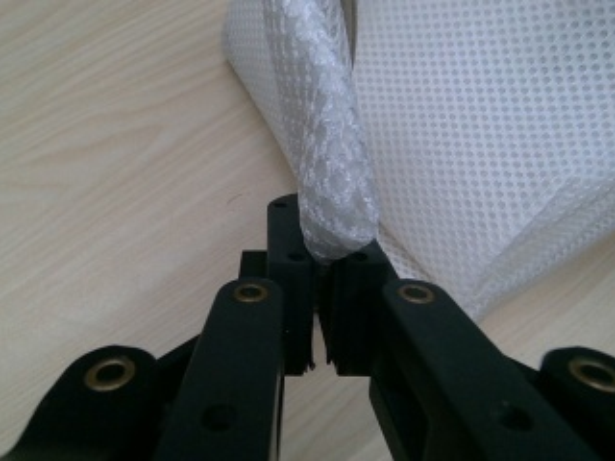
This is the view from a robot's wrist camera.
[INFO] pixel 168,131 camera depth (cm): 21.8
[INFO] pixel 164,97 vs pixel 385,102 nearer: pixel 385,102
[INFO] real distance pixel 225,204 to pixel 168,131 (cm): 5.5
[INFO] further back: pixel 250,302 or pixel 225,204: pixel 225,204
[INFO] pixel 145,160 vs pixel 16,325 farther: pixel 145,160
